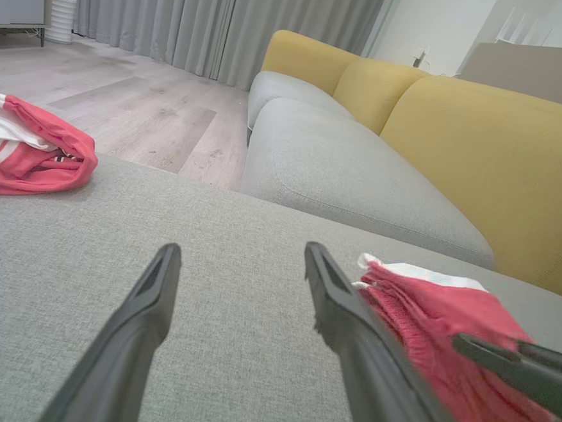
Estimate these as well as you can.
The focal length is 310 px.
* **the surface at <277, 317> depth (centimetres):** 25
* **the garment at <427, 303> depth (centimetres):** 24
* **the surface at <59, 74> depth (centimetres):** 181
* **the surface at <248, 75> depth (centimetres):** 349
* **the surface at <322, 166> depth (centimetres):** 75
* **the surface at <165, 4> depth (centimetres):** 313
